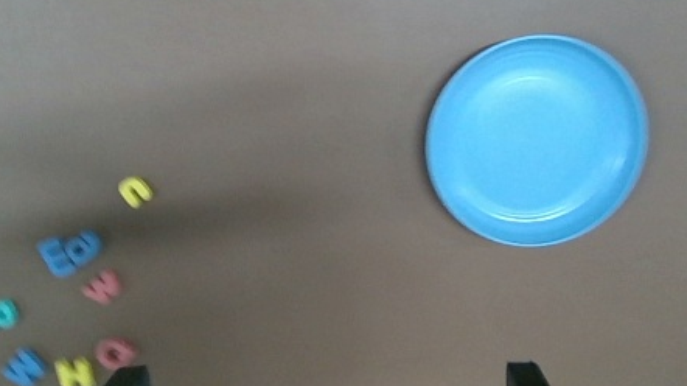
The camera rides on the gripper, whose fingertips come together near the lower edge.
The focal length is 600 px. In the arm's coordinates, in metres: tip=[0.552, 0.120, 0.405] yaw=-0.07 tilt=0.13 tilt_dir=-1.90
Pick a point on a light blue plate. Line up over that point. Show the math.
Light blue plate: at (538, 126)
Spot straight below the gripper: (368, 113)
Offset right in the picture ≈ 0.159 m
Offset up in the picture ≈ -0.013 m
Picture right, in the arm's axes = (cos(yaw), sin(yaw)) = (cos(-0.07), sin(-0.07)) = (0.998, -0.070)
Picture up, in the arm's axes = (-sin(yaw), cos(yaw)) = (0.070, 0.998)
Move = offset right × picture right + offset up × picture up = 0.159 × (0.998, -0.070) + (-0.013) × (0.070, 0.998) = (0.158, -0.024) m
New position = tip + move = (0.552, 0.120) + (0.158, -0.024) = (0.710, 0.096) m
Distance to move = √(0.158² + (-0.024)²) = 0.160 m
Already lined up (within 0.02 m)? 0.160 ≥ 0.02, so no
